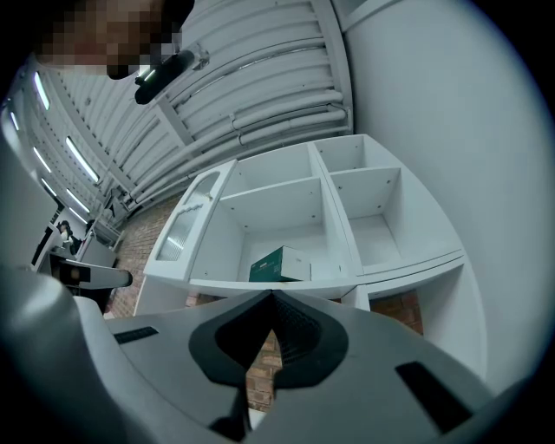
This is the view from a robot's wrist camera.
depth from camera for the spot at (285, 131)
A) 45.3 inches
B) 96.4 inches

A)

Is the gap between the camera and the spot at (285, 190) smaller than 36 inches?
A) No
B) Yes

B)

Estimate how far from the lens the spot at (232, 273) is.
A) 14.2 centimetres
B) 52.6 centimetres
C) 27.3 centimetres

B)

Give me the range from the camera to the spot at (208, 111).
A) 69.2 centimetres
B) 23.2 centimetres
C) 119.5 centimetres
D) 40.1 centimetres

C)

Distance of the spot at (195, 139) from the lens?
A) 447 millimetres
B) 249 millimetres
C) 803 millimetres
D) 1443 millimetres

D)

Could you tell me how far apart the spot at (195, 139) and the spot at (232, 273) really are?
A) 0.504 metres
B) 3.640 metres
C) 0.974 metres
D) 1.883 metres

D)

